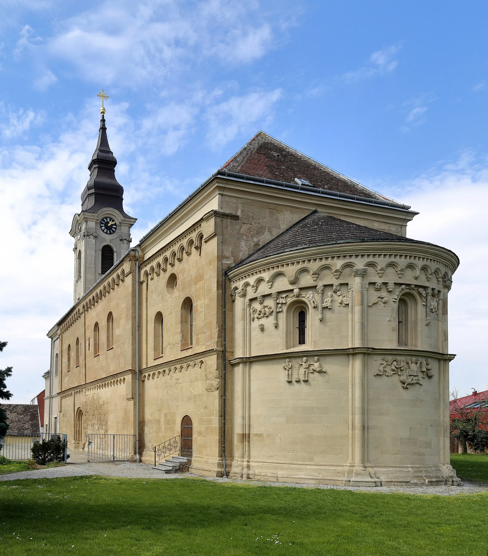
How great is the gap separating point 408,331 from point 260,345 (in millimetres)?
4936

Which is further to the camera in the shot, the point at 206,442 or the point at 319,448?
the point at 206,442

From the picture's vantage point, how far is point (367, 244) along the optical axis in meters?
19.7

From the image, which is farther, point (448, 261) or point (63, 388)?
point (63, 388)

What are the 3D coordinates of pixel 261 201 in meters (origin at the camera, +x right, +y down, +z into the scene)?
(0.68, -3.00, 24.67)

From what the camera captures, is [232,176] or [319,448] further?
[232,176]

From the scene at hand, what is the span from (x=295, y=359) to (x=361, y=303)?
2791mm

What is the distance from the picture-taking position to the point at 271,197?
24.8 meters

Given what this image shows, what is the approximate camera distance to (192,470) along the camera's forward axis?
23359mm

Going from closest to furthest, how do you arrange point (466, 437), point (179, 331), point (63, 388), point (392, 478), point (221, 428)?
point (392, 478), point (221, 428), point (179, 331), point (466, 437), point (63, 388)

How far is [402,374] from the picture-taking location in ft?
63.9

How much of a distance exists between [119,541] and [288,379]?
10.1 metres

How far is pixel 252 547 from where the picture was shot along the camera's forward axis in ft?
35.1

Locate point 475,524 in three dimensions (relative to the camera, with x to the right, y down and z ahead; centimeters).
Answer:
(460, 489, 1254)

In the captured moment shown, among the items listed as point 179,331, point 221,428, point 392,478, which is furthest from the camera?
point 179,331

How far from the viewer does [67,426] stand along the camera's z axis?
48.1 metres

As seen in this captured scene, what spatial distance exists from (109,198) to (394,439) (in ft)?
130

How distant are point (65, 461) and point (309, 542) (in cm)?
1826

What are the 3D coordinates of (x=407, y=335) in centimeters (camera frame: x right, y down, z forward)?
(524, 185, 2017)

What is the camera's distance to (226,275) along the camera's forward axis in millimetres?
23297

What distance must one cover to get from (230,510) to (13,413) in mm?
69682

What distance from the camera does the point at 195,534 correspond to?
1162 cm

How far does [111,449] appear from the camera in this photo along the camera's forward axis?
32875mm
